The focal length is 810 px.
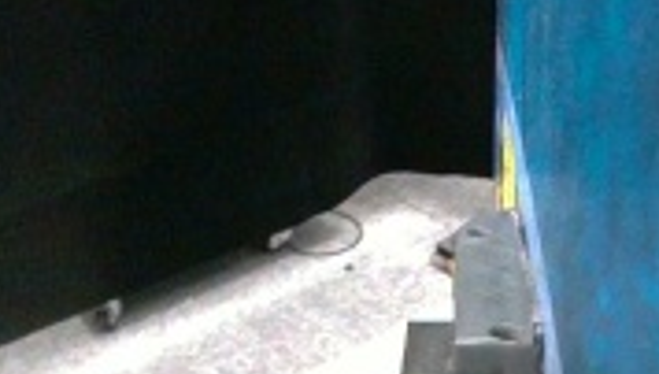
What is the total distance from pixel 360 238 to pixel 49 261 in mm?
719

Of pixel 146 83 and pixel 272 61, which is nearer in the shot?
pixel 146 83

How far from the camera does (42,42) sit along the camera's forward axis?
4.354 ft

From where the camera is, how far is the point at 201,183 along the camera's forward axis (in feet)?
5.284

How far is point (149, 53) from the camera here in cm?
142.9

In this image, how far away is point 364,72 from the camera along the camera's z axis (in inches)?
66.45

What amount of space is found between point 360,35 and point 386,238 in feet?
1.720

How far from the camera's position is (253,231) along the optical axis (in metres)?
1.734

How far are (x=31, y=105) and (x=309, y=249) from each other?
30.10 inches

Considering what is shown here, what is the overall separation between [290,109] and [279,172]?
0.454 feet

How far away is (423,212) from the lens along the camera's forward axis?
201.1 centimetres

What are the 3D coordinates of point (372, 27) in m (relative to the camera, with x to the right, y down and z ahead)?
(0.093, -0.318, 1.642)

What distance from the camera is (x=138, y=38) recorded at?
4.619 feet

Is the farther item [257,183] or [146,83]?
[257,183]

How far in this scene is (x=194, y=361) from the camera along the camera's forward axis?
1.641m

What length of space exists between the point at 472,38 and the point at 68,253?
2.814 ft

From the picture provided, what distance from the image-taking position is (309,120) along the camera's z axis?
167.5 centimetres

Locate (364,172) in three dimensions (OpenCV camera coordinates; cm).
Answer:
(8.6, -3.2, 182.3)

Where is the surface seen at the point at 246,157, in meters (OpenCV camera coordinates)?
(-0.152, -0.056, 1.635)

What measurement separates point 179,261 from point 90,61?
455 millimetres
